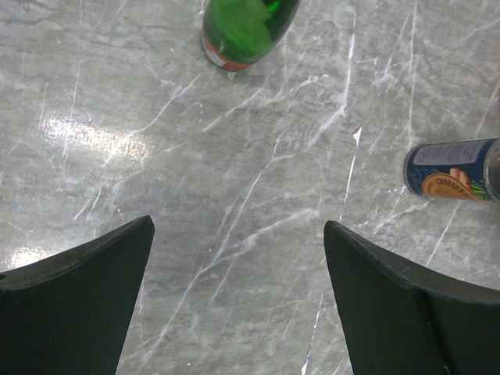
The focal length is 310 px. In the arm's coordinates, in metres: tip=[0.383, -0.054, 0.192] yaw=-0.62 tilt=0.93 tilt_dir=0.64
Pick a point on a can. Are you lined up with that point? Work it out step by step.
Can: pixel (454, 169)
Going straight down, the gripper lands at: (179, 204)
Error right in the image ≈ 0.297 m
Error up in the image ≈ 0.040 m
Image right, in the arm's axes = (cos(yaw), sin(yaw)) = (cos(-0.62), sin(-0.62)) = (0.814, -0.581)
Image up, in the arm's axes = (-sin(yaw), cos(yaw)) = (0.581, 0.814)
Move = error right × image right + error up × image up = 0.297 × (0.814, -0.581) + 0.040 × (0.581, 0.814) = (0.265, -0.140) m
Target = tip + move = (0.383, -0.054) + (0.265, -0.140) = (0.648, -0.194) m
Distance to move = √(0.265² + (-0.140)²) = 0.300 m
Lined up (within 0.02 m)? 0.300 ≥ 0.02, so no
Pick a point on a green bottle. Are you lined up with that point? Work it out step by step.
Green bottle: pixel (242, 29)
Going straight down, the gripper lands at: (179, 204)
Error right in the image ≈ 0.034 m
Error up in the image ≈ 0.143 m
Image right, in the arm's axes = (cos(yaw), sin(yaw)) = (cos(-0.62), sin(-0.62)) = (0.814, -0.581)
Image up, in the arm's axes = (-sin(yaw), cos(yaw)) = (0.581, 0.814)
Move = error right × image right + error up × image up = 0.034 × (0.814, -0.581) + 0.143 × (0.581, 0.814) = (0.111, 0.097) m
Target = tip + move = (0.383, -0.054) + (0.111, 0.097) = (0.494, 0.043) m
Distance to move = √(0.111² + 0.097²) = 0.147 m
Lined up (within 0.02 m)? 0.147 ≥ 0.02, so no
